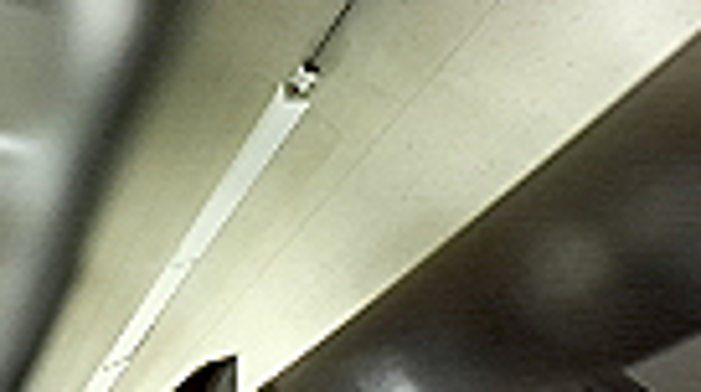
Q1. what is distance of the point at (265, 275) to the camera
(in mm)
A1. ~1138mm

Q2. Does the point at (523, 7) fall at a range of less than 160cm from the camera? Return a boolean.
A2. true

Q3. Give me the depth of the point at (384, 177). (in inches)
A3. ~34.9in

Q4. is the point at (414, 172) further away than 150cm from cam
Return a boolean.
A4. false

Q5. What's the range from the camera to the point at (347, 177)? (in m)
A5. ~0.915m

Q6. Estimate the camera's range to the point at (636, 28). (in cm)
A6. ~65.3cm

